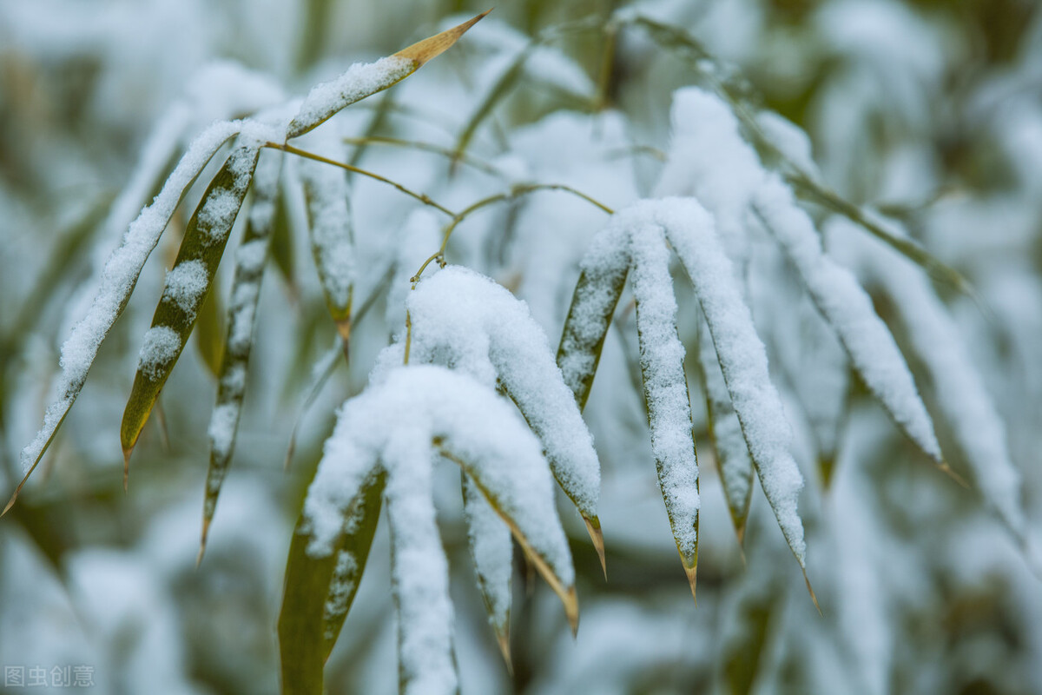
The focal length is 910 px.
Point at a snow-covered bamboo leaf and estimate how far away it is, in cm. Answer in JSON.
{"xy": [240, 330], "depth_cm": 26.9}
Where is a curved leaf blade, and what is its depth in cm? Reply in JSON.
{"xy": [186, 290], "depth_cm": 23.4}
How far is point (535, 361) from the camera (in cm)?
21.8
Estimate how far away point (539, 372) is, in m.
0.217
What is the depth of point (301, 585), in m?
0.209
